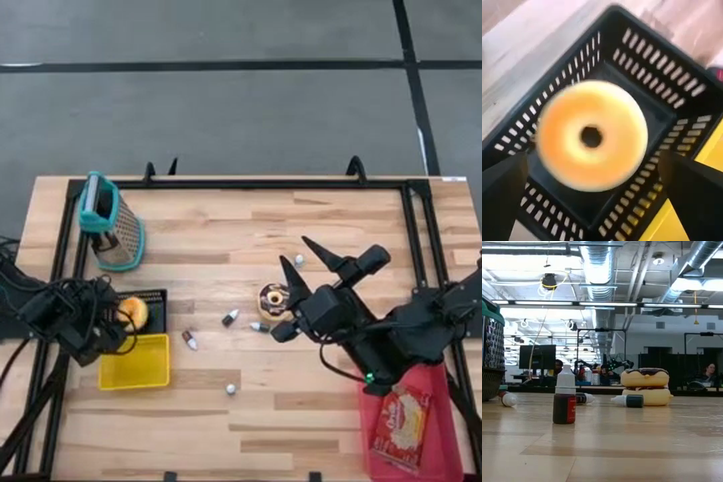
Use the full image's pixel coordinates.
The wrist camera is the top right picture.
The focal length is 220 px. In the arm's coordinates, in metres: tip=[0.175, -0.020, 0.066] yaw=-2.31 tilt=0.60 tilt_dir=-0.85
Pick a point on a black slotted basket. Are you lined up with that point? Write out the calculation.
Black slotted basket: pixel (681, 94)
Where the gripper would land if lowered straight down: (581, 167)
Error right in the image ≈ 0.080 m
Error up in the image ≈ 0.058 m
Image right, in the arm's axes = (cos(yaw), sin(yaw)) = (cos(-2.31), sin(-2.31)) = (-0.674, -0.739)
Image up, in the arm's axes = (-sin(yaw), cos(yaw)) = (0.739, -0.674)
Move = error right · image right + error up · image up = 0.080 · (-0.674, -0.739) + 0.058 · (0.739, -0.674) = (-0.011, -0.098) m
New position = tip + move = (0.175, -0.020) + (-0.011, -0.098) = (0.164, -0.118) m
Distance to move = √((-0.011)² + (-0.098)²) = 0.099 m
Lined up (within 0.02 m)? 0.099 ≥ 0.02, so no
